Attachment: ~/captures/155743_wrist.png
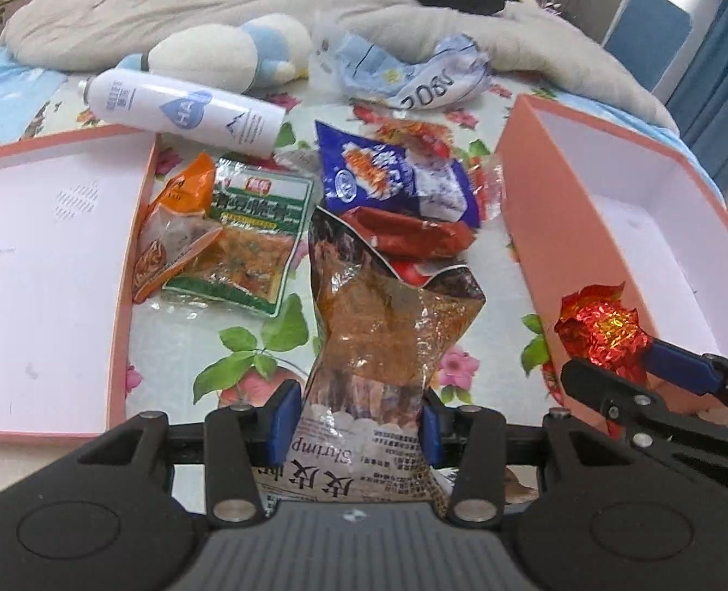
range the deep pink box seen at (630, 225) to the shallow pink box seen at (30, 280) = 70.3 cm
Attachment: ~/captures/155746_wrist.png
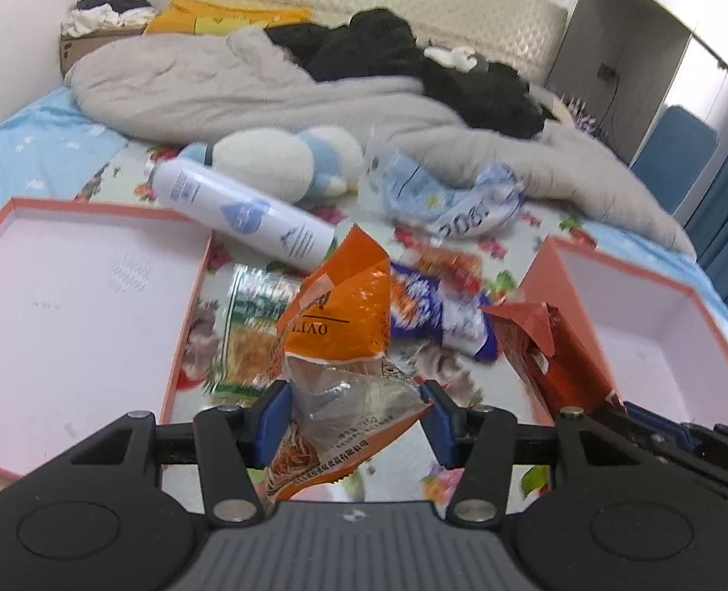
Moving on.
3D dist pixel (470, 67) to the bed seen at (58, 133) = 132.9 cm
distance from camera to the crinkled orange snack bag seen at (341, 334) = 15.1 cm
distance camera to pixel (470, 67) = 129.8 cm
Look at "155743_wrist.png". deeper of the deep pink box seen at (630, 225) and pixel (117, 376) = the deep pink box seen at (630, 225)
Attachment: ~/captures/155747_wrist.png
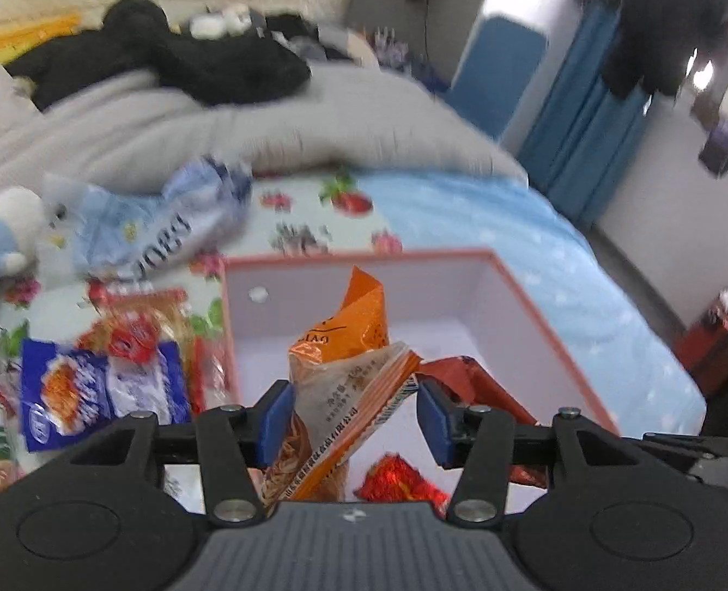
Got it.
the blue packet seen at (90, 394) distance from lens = 29.6 cm
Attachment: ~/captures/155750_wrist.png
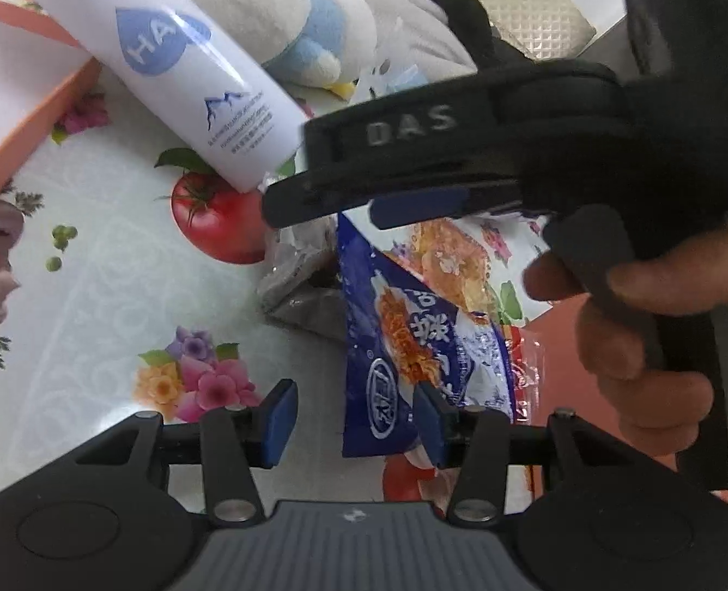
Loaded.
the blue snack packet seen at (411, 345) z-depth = 19.3 cm
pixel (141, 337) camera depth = 14.8 cm
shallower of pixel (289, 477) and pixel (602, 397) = pixel (289, 477)
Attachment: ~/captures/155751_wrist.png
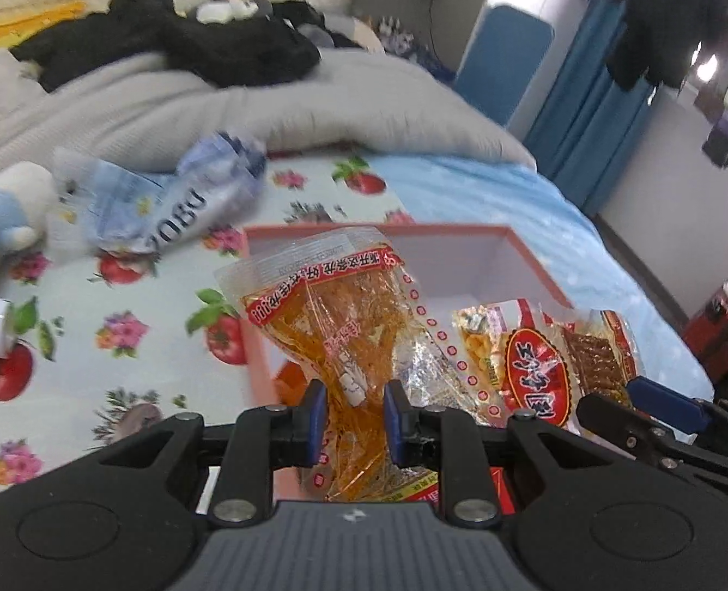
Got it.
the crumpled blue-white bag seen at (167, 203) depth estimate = 41.1 cm
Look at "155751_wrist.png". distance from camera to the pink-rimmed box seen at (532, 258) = 41.9 cm
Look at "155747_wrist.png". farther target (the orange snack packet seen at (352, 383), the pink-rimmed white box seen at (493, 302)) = the pink-rimmed white box
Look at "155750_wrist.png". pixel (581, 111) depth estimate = 6.4 cm
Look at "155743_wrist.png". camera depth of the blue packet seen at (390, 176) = 37.5 cm
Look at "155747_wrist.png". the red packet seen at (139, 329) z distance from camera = 35.0 cm
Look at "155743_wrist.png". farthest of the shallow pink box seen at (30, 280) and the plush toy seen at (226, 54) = the plush toy
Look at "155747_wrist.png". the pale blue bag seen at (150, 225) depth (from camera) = 41.6 cm
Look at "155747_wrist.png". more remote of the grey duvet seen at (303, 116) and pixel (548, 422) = the grey duvet seen at (303, 116)
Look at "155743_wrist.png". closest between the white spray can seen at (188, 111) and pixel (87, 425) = pixel (87, 425)
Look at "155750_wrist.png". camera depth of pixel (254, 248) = 21.1 cm
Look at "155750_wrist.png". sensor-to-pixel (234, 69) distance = 17.1 cm
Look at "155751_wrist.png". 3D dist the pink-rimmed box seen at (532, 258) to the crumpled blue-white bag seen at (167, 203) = 40.8 cm
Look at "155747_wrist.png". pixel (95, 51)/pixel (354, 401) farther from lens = pixel (95, 51)
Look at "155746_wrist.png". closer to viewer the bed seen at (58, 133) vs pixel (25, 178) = pixel (25, 178)
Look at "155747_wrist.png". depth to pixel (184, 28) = 107.1 cm
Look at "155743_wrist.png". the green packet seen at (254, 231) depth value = 34.3 cm
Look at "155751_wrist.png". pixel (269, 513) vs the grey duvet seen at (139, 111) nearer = pixel (269, 513)
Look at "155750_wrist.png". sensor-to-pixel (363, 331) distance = 16.7 cm
